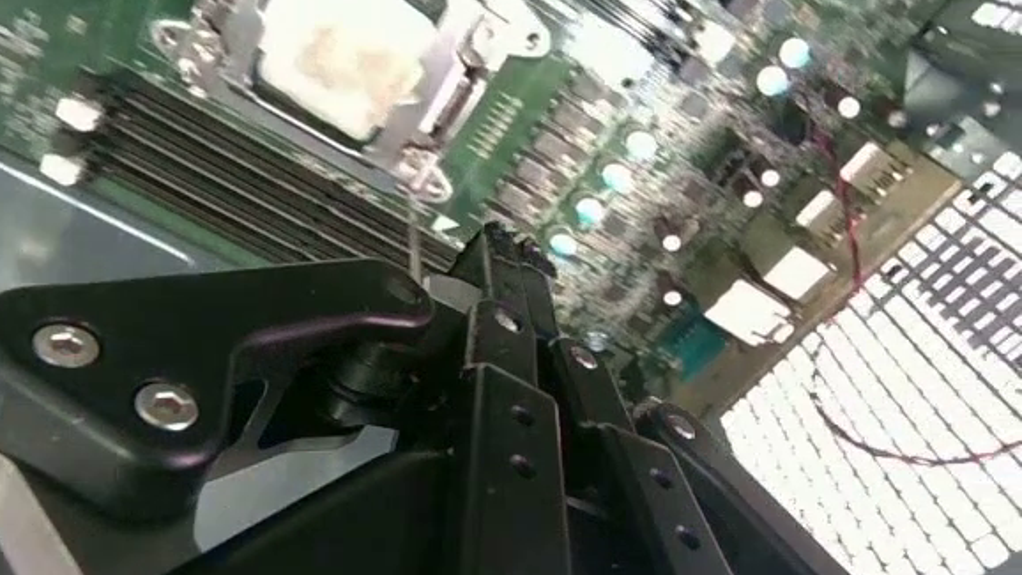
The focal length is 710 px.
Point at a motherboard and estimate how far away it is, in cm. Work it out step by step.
Location: (678, 82)
Edge pixels: (7, 150), (1008, 150)
Size in the image = 1008 - 7 = 1001 px
Real size ≈ 29.9 cm
Distance from the camera = focal length · real size / size in the image = 710 · 29.9 / 1001 = 21.2 cm
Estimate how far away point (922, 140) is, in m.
0.205
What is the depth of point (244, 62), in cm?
20.8
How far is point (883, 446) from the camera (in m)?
0.177
